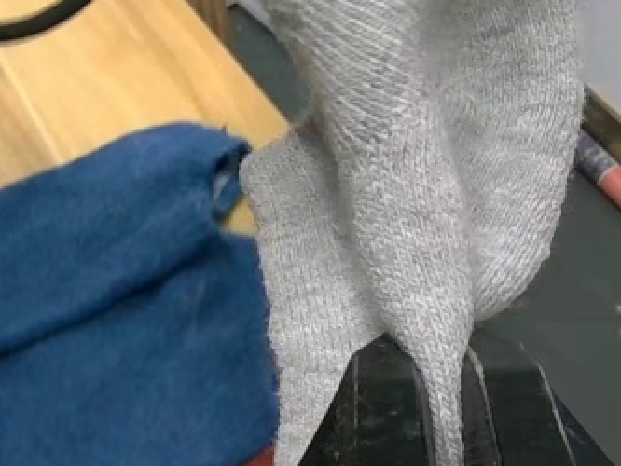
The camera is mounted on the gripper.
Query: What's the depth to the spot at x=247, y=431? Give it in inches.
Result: I'd say 9.6 inches.
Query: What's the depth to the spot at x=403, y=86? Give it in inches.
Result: I'd say 3.8 inches.
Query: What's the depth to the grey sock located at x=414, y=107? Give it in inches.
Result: I'd say 3.8 inches.
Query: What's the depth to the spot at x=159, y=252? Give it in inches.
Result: I'd say 10.9 inches.
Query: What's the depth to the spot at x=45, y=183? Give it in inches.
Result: I'd say 12.2 inches.
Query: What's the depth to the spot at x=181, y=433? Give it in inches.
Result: I'd say 9.5 inches.
